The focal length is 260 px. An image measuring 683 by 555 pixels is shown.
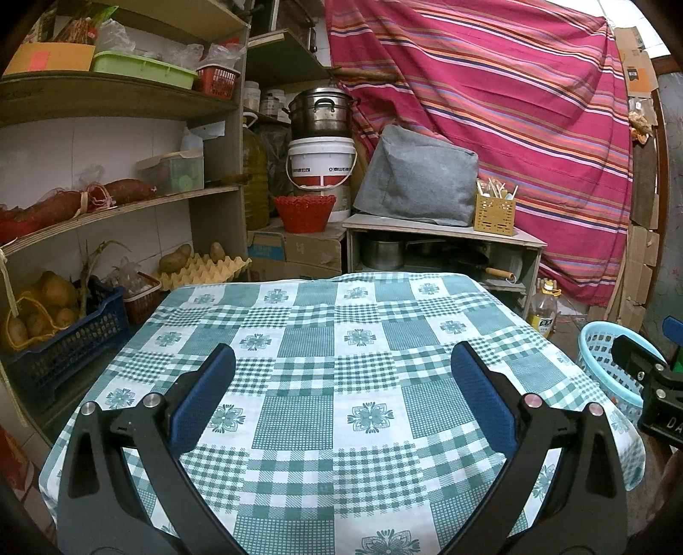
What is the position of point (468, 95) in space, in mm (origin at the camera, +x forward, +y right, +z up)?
(939, 606, 841)

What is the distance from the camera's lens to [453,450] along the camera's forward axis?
0.196m

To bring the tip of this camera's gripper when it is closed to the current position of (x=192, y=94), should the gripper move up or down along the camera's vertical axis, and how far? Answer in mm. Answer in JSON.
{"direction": "up", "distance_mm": 521}

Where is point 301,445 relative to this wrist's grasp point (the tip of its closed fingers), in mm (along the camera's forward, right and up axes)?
(84, -38, -133)

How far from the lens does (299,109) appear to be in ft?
3.165

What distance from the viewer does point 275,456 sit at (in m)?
0.200

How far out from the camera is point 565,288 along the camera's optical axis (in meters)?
1.124

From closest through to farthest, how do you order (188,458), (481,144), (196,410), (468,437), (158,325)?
1. (196,410)
2. (188,458)
3. (468,437)
4. (158,325)
5. (481,144)

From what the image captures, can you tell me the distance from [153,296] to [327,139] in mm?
860

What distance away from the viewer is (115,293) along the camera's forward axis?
417mm

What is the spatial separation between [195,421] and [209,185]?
919 mm

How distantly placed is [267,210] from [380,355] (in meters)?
0.902

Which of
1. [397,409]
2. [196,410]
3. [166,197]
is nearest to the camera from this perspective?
[196,410]

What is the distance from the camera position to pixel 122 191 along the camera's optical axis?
439mm

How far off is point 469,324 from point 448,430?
23.6cm

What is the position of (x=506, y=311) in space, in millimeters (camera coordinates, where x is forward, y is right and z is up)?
(435, 319, -76)

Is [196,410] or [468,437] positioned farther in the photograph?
[468,437]

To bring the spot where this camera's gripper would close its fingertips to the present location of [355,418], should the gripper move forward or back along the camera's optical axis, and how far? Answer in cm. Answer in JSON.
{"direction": "forward", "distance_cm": 12.0}

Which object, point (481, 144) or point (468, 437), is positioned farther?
point (481, 144)

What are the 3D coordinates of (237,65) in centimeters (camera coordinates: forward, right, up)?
(65.2, -36.1, 71.5)

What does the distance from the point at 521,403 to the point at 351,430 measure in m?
0.216

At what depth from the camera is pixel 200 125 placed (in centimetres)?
75.7

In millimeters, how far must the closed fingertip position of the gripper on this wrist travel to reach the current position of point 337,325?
298

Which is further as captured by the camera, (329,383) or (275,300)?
(275,300)

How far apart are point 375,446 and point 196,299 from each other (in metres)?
0.461

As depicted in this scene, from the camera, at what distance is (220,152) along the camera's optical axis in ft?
2.591

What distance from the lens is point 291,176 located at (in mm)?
1105
